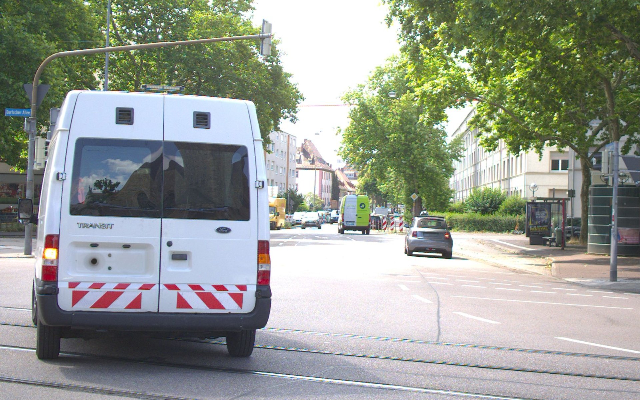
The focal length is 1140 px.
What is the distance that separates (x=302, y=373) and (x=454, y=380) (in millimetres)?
1271

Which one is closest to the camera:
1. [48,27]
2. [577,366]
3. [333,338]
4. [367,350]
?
[577,366]

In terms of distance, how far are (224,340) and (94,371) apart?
44.6 inches

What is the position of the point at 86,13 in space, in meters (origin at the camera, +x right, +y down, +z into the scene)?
(-10.40, -8.13, 51.31)

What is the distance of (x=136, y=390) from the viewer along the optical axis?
8677 millimetres

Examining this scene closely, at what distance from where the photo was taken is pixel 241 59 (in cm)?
6911

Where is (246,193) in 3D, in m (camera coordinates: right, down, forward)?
(-0.61, -0.02, 9.89)

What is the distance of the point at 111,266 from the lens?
29.8ft

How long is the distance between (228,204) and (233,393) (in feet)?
11.2

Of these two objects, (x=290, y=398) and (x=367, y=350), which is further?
(x=367, y=350)

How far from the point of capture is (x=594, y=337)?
43.5ft

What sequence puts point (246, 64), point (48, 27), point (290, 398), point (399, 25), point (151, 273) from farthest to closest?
point (246, 64) > point (48, 27) > point (399, 25) > point (151, 273) > point (290, 398)

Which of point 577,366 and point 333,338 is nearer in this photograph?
point 577,366

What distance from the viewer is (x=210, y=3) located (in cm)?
7020

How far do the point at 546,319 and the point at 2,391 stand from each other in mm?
8862

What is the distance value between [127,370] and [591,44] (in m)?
37.4

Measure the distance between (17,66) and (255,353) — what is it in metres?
38.9

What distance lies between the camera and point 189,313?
9183mm

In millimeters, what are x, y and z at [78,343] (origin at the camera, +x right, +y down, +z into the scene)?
(-2034, 1248, 9711)

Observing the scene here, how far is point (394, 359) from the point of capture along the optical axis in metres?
10.8

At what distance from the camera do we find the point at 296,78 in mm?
68367

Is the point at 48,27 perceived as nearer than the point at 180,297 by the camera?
No

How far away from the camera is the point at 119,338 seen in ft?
31.9
